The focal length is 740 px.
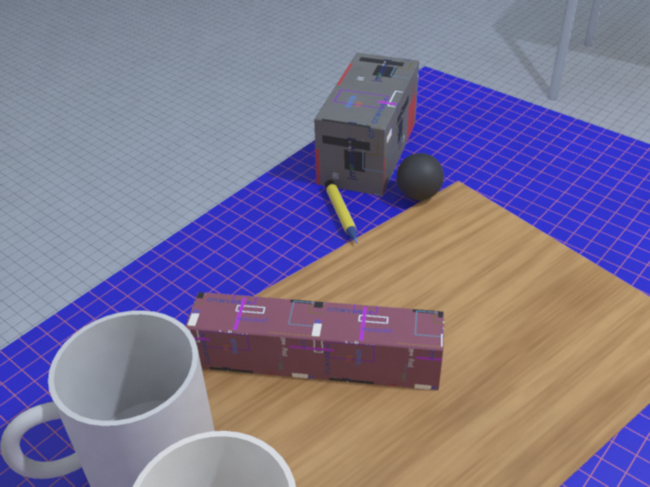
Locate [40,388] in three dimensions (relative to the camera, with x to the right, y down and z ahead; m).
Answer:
(-0.203, 0.104, 0.529)

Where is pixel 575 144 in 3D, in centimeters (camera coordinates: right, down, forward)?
(25.2, -10.0, 74.5)

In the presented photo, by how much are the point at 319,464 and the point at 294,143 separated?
5.165 feet

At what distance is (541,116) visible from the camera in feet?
2.579

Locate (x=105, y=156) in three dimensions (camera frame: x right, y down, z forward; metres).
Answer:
(-0.583, -0.232, 1.968)

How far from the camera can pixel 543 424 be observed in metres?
0.494

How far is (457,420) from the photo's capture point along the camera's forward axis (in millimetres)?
498

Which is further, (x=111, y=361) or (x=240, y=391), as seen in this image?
(x=240, y=391)

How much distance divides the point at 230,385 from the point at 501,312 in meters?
0.214

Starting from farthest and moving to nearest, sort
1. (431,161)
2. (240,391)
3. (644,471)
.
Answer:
(431,161)
(240,391)
(644,471)

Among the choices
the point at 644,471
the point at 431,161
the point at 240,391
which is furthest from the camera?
the point at 431,161

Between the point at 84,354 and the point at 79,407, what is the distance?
0.036 metres

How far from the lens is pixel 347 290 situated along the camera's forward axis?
593 millimetres

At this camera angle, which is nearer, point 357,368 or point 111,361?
point 111,361

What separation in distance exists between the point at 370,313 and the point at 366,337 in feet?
0.072

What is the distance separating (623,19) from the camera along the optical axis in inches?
98.85

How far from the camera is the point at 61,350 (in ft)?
1.425

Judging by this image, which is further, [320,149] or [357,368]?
[320,149]

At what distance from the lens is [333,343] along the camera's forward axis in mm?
498

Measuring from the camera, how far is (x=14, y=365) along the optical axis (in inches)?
21.49

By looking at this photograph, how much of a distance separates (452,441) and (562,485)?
72 mm

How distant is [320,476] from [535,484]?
0.440 ft

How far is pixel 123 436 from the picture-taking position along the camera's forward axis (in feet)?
1.315
